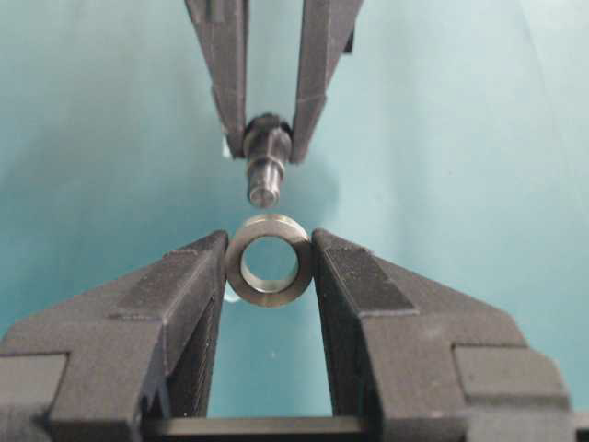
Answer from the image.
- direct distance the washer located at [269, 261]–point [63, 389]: 6.4 inches
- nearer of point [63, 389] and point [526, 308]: Point [63, 389]
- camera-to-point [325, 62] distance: 5.4 inches
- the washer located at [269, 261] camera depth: 9.0 inches
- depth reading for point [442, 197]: 10.0 inches
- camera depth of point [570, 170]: 10.6 inches
